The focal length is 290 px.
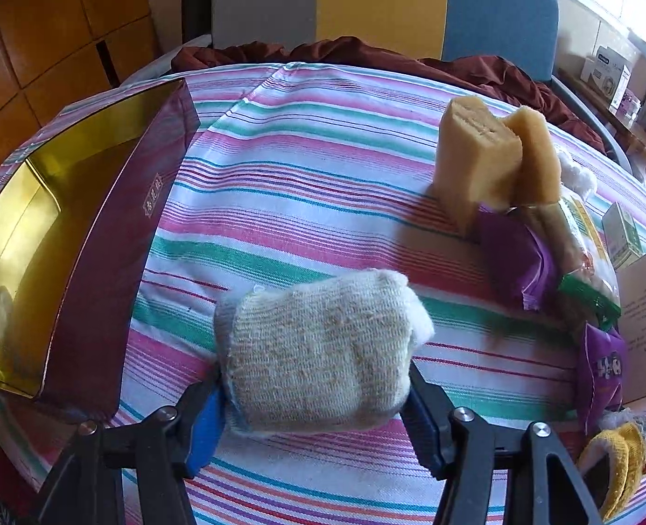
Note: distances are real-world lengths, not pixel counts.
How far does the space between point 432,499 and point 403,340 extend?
80mm

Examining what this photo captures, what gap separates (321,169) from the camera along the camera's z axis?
0.20m

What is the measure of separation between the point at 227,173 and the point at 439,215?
155 mm

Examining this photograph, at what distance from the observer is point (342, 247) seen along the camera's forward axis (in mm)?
159

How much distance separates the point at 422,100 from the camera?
0.27m

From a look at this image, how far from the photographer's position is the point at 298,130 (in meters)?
0.23

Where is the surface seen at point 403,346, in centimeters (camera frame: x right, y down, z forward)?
(2.4, 2.5, 8.1)

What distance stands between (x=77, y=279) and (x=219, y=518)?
0.396ft

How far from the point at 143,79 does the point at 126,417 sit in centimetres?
81.3

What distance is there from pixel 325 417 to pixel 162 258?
0.14 m

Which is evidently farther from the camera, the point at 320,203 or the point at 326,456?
the point at 320,203

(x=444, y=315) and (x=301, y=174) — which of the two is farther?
(x=301, y=174)

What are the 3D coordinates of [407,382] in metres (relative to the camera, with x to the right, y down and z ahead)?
(0.027, 0.038, 0.082)

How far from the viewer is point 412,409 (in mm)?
81

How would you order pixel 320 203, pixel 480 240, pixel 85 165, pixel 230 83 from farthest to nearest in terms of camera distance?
pixel 230 83
pixel 85 165
pixel 320 203
pixel 480 240

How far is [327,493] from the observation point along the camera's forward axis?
0.289ft

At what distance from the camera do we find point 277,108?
264mm

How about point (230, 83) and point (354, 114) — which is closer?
point (354, 114)

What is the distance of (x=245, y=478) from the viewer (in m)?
0.09

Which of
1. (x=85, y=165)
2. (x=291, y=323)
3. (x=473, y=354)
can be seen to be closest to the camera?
(x=291, y=323)

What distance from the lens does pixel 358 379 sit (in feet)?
0.26

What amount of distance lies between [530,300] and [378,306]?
0.09 meters

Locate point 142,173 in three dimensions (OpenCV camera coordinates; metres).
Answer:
(-0.111, -0.058, 0.147)
